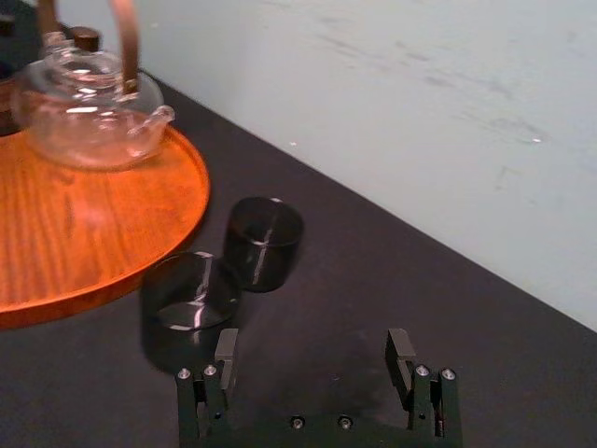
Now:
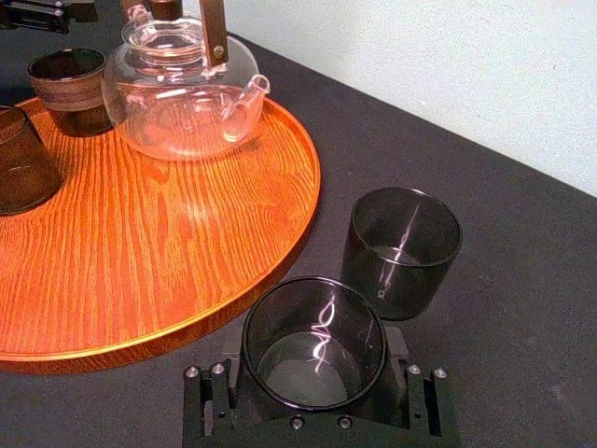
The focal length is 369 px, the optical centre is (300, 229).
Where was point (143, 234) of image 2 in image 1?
[49, 224]
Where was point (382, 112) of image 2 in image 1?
[262, 147]
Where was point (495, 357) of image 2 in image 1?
[324, 315]
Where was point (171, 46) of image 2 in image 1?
[87, 71]
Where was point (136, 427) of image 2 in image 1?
[46, 365]
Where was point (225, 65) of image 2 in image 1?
[136, 95]
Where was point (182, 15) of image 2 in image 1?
[100, 49]
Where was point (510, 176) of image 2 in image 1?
[350, 202]
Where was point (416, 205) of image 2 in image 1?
[276, 211]
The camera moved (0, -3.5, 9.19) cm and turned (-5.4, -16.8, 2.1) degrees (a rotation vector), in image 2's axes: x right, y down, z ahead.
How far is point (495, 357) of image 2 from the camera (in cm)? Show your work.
Same point in image 1: (324, 315)
Lens distortion: small
Corrected for the turn = (324, 315) rotated by (5.4, 16.8, -2.1) degrees = (439, 280)
Disparity in y = 280 - 357 = -77 px
Pixels from centre = 280 - 229 = 51 px
Depth = (focal length × move down - pixels from centre × move ahead) / disparity = (369 × (-3.5) - 51 × 9.19) / (-77) = (-1291.5 - 468.69) / (-77) = -1760.19 / (-77) = 22.9 cm
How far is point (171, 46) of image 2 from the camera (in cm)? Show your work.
Same point in image 1: (87, 71)
Lens distortion: small
Corrected for the turn = (87, 71) rotated by (5.4, 16.8, -2.1) degrees = (202, 55)
Disparity in x = 202 - 171 = 31 px
Pixels from centre = 202 - 300 = -98 px
Depth = (focal length × move right - pixels from centre × move ahead) / disparity = (369 × 0 - (-98) × 9.19) / 31 = (0 - (-900.62)) / 31 = 900.62 / 31 = 29.1 cm
